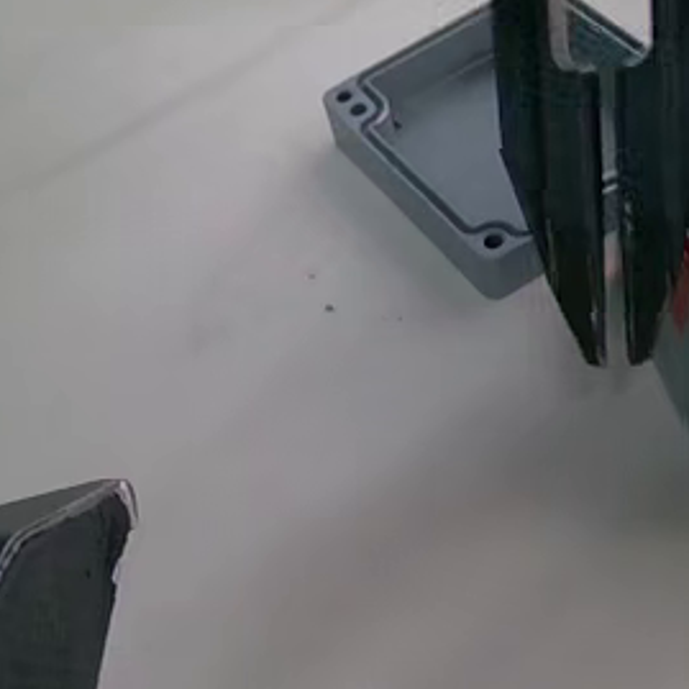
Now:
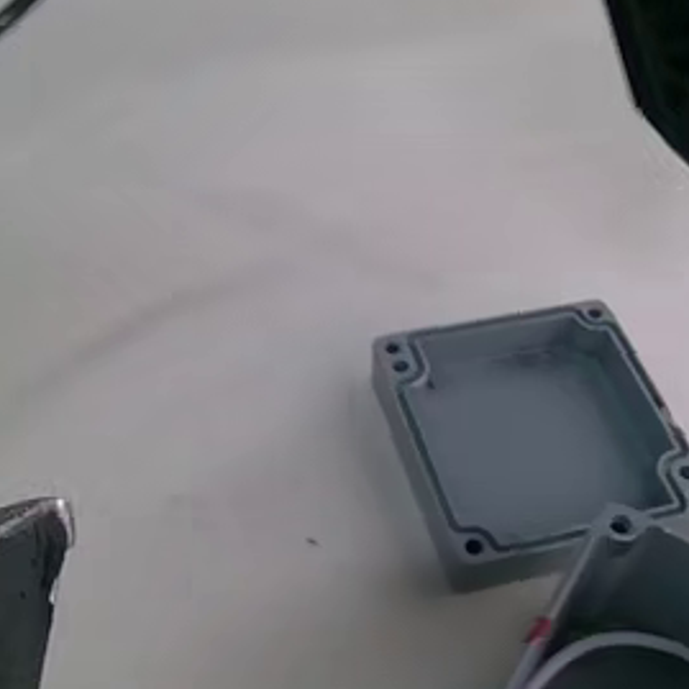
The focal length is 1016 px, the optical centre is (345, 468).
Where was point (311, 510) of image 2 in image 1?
[319, 277]
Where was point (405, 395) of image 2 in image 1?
[374, 133]
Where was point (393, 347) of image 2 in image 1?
[344, 95]
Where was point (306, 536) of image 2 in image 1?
[323, 301]
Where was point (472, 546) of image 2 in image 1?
[491, 242]
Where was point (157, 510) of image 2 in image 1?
[169, 335]
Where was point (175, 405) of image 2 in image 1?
[149, 238]
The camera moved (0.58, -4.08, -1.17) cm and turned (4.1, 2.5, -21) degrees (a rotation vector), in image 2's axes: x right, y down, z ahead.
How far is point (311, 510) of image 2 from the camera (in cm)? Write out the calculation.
In image 1: (319, 277)
Lens distortion: small
Corrected for the turn = (319, 277) rotated by (-4.1, -2.5, 21) degrees = (332, 345)
Parallax in y = 345 − 510 = -165 px
Pixels from centre = 345 − 468 = -123 px
Depth = (focal length × move down − pixels from centre × move ahead) / parallax = (1016 × (-4.08) − (-123) × (-1.17)) / (-165) = (-4145.28 − 143.91) / (-165) = -4289.19 / (-165) = 26.0 cm
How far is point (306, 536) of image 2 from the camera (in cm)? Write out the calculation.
In image 1: (323, 301)
Lens distortion: small
Corrected for the turn = (323, 301) rotated by (-4.1, -2.5, 21) degrees = (328, 368)
Parallax in y = 368 − 536 = -168 px
Pixels from centre = 368 − 468 = -100 px
Depth = (focal length × move down − pixels from centre × move ahead) / parallax = (1016 × (-4.08) − (-100) × (-1.17)) / (-168) = (-4145.28 − 117) / (-168) = -4262.28 / (-168) = 25.4 cm
